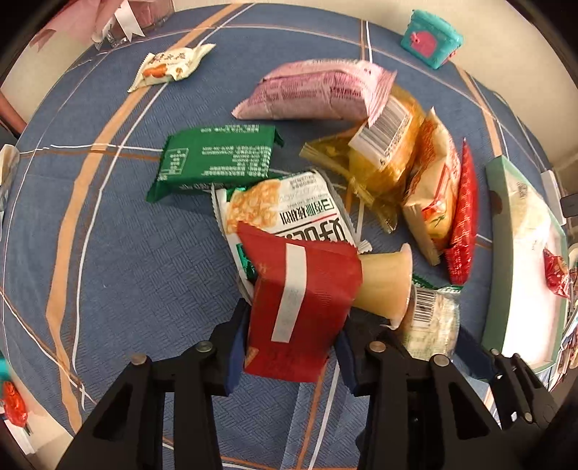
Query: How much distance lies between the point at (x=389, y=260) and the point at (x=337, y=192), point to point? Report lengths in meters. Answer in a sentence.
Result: The 3D distance between the point at (x=389, y=260) and the point at (x=337, y=192) comes to 0.060 m.
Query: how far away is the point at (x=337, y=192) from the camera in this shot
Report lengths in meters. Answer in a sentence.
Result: The range from the camera to the point at (x=337, y=192) is 0.142 m.
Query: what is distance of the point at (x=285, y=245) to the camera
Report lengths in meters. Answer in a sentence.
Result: The point at (x=285, y=245) sits 0.093 m from the camera.
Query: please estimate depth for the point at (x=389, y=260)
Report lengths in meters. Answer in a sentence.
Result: In this image, the depth of the point at (x=389, y=260) is roughly 0.104 m.
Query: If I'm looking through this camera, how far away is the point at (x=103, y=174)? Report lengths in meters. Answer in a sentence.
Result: The distance from the camera to the point at (x=103, y=174) is 0.130 m.
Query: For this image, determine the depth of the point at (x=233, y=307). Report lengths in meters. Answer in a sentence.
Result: The point at (x=233, y=307) appears at a camera distance of 0.124 m.
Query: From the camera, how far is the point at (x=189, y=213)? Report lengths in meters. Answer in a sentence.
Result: Looking through the camera, the point at (x=189, y=213) is about 0.132 m away.
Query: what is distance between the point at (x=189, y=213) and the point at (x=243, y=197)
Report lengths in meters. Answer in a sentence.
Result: Between the point at (x=189, y=213) and the point at (x=243, y=197), the distance is 0.044 m.
